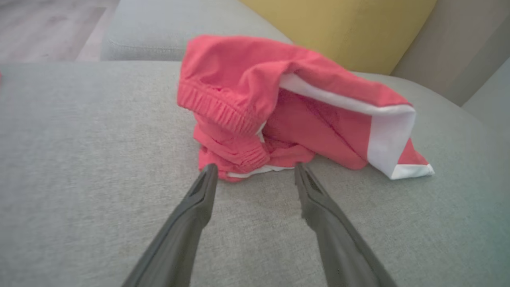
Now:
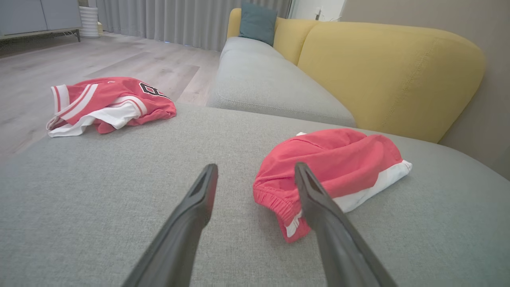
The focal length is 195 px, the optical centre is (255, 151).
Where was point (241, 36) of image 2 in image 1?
out of view
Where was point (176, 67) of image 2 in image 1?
[72, 11]
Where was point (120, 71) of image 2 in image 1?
out of view
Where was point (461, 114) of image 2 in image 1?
[414, 37]
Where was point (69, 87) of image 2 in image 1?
out of view
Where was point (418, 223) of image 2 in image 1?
[404, 202]
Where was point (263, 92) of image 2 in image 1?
[178, 29]
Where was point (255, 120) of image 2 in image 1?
[154, 73]
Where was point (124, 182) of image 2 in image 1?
out of view
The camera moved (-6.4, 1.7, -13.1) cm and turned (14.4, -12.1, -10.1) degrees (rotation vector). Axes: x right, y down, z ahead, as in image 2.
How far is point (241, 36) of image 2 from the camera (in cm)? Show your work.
Match in image 1: out of view, so can't triangulate
Depth by eye ≈ 249.7 cm
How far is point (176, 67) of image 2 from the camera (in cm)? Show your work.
Match in image 1: (72, 11)
Lens distortion: too large to triangulate
Depth by eye ≈ 207.0 cm
